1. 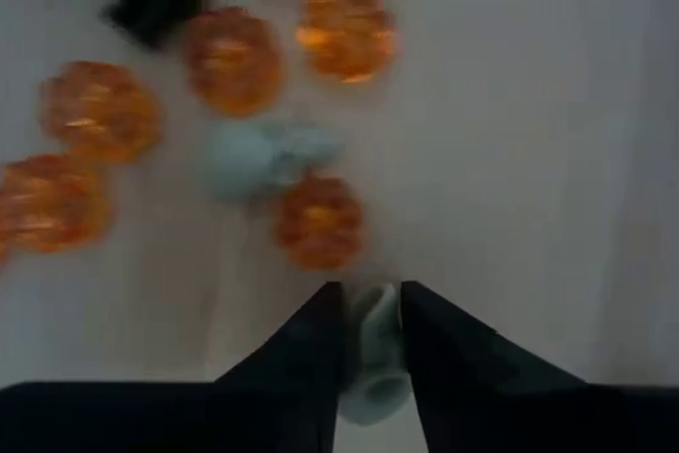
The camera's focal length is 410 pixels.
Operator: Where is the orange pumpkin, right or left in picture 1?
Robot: left
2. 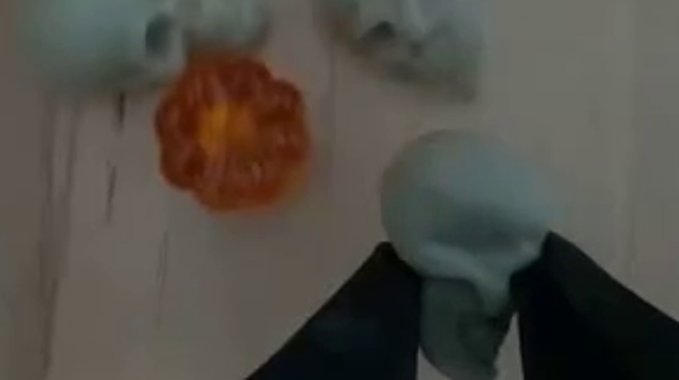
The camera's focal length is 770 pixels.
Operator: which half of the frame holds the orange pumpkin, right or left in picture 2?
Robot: left
